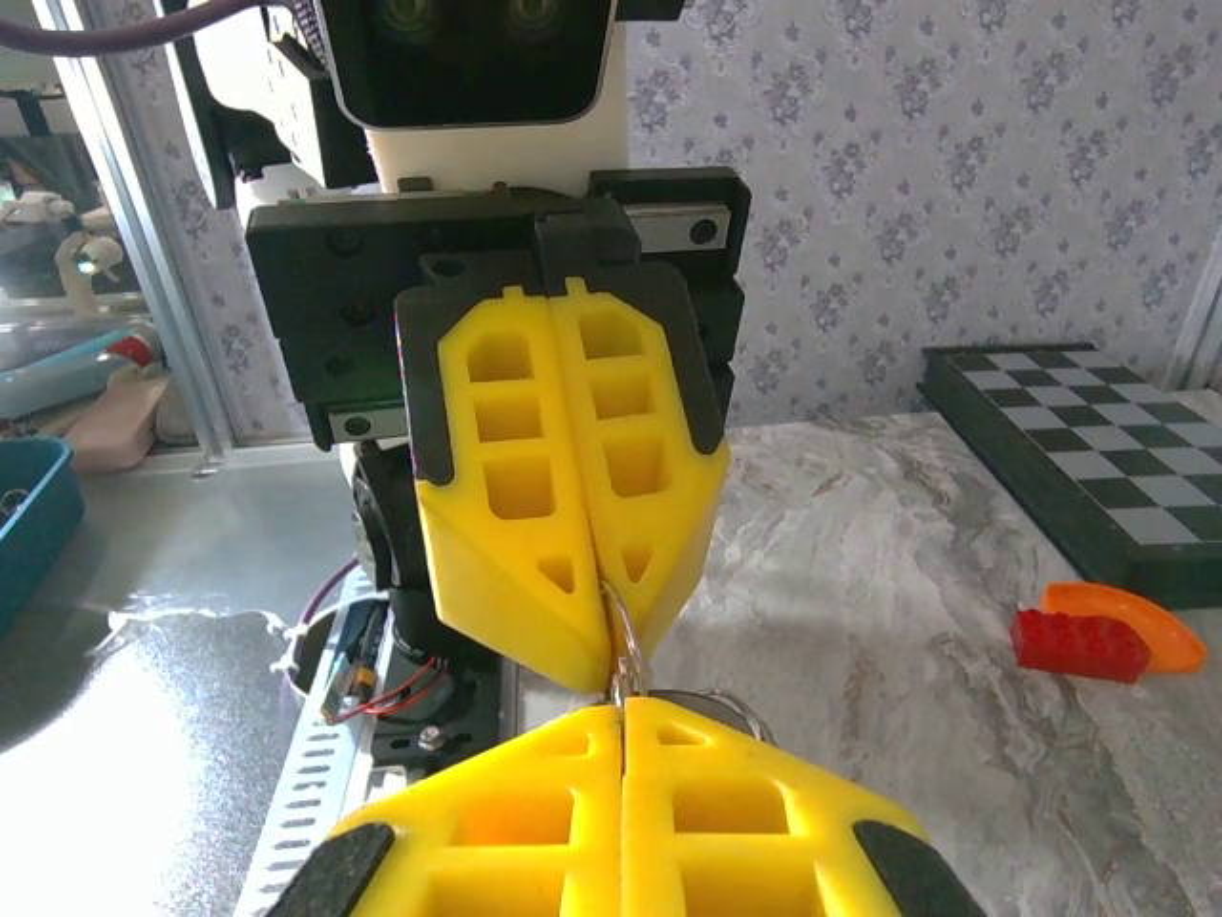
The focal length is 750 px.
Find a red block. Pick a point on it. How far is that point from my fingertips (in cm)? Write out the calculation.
Where the fingertips would meet: at (622, 741), depth ≈ 9.3 cm
Red block: at (1096, 648), depth ≈ 43.7 cm
Ahead = object depth - fingertip depth = 43.7 - 9.3 = 34.4 cm
Right of the fingertips ≈ 28.5 cm
Down from the fingertips ≈ 7.6 cm
Straight-line distance = √(ahead² + right² + down²) = √(34.4² + 28.5² + 7.6²) = 45.3 cm
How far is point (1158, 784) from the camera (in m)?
0.381
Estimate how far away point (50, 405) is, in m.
0.781
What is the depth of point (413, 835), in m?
0.063
